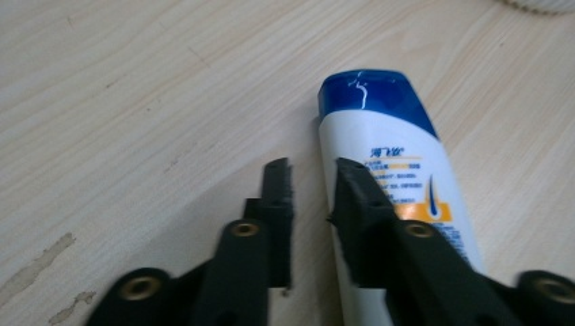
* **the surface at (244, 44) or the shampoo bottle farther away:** surface at (244, 44)
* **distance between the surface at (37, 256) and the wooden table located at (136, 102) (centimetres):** 8.4
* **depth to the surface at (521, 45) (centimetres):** 19.5
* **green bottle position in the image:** can't see any green bottle
